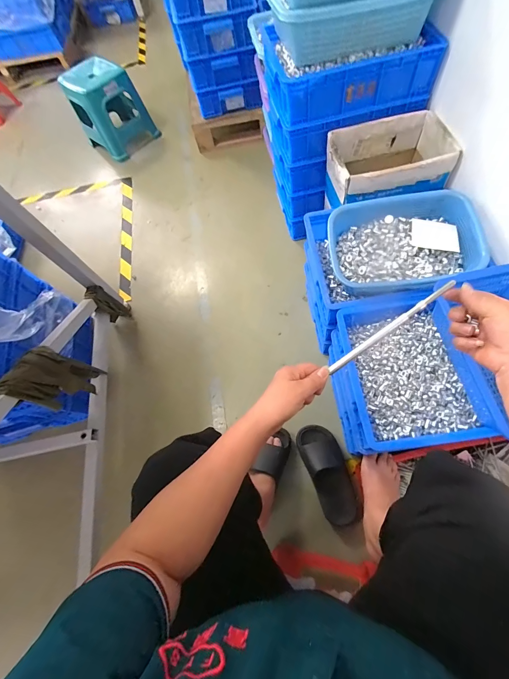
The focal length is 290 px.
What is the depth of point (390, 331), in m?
0.385
